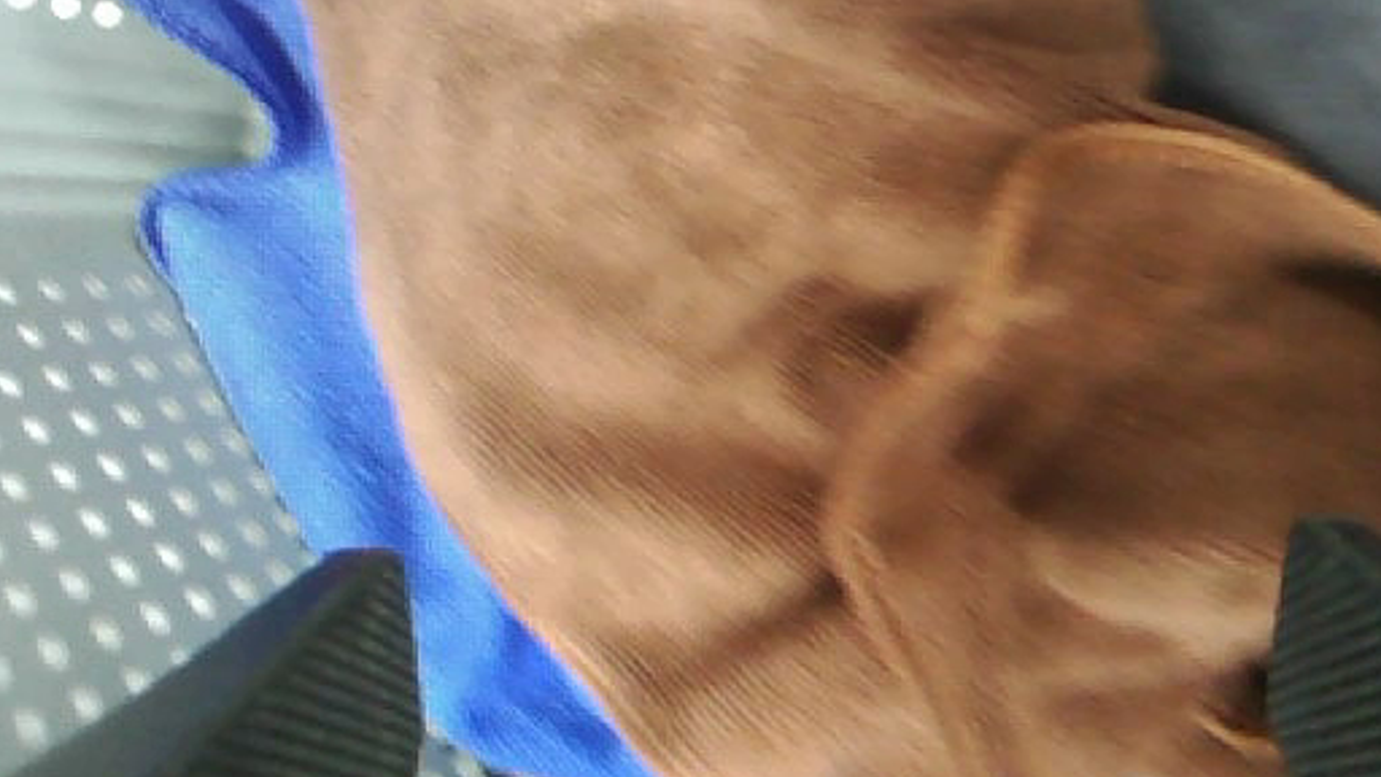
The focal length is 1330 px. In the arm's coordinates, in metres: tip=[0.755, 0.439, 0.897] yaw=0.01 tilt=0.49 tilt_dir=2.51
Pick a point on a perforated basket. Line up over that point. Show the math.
Perforated basket: pixel (82, 505)
Where the gripper would land: (993, 497)
Error right in the picture ≈ -0.168 m
Error up in the picture ≈ -0.020 m
Picture right, in the arm's axes = (cos(yaw), sin(yaw)) = (cos(0.01), sin(0.01)) = (1.000, 0.010)
Picture up, in the arm's axes = (-sin(yaw), cos(yaw)) = (-0.010, 1.000)
Move = error right · picture right + error up · picture up = -0.168 · (1.000, 0.010) + (-0.020) · (-0.010, 1.000) = (-0.168, -0.022) m
Goal = tip + move = (0.755, 0.439) + (-0.168, -0.022) = (0.587, 0.417) m
Distance to move = √((-0.168)² + (-0.022)²) = 0.169 m
Lined up already (within 0.02 m)? 0.169 ≥ 0.02, so no
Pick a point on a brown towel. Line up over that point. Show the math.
Brown towel: pixel (705, 314)
Where the gripper would land: (993, 497)
Error right in the picture ≈ -0.049 m
Error up in the picture ≈ 0.019 m
Picture right, in the arm's axes = (cos(yaw), sin(yaw)) = (cos(0.01), sin(0.01)) = (1.000, 0.010)
Picture up, in the arm's axes = (-sin(yaw), cos(yaw)) = (-0.010, 1.000)
Move = error right · picture right + error up · picture up = -0.049 · (1.000, 0.010) + 0.019 · (-0.010, 1.000) = (-0.049, 0.019) m
Goal = tip + move = (0.755, 0.439) + (-0.049, 0.019) = (0.706, 0.458) m
Distance to move = √((-0.049)² + 0.019²) = 0.053 m
Lined up already (within 0.02 m)? 0.053 ≥ 0.02, so no
